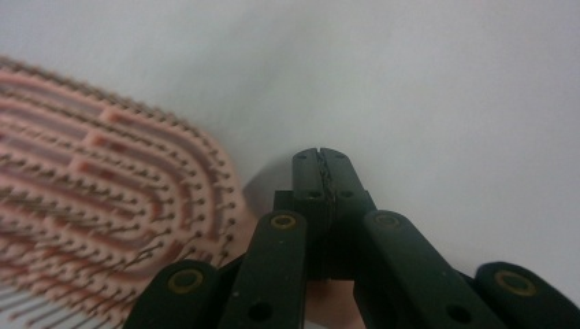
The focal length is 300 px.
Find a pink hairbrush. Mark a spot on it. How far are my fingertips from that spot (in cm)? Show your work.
Where the fingertips would meet: at (317, 181), depth ~ 11.2 cm
Pink hairbrush: at (122, 199), depth ~ 10.8 cm
Ahead = object depth - fingertip depth = 10.8 - 11.2 = -0.4 cm
Right of the fingertips ~ -7.1 cm
Down from the fingertips ~ 0.6 cm
Distance = sqrt(ahead**2 + right**2 + down**2) = sqrt((-0.4)**2 + (-7.1)**2 + 0.6**2) = 7.1 cm
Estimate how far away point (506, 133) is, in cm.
12.2
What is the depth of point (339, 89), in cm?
12.1
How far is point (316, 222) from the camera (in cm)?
7.6
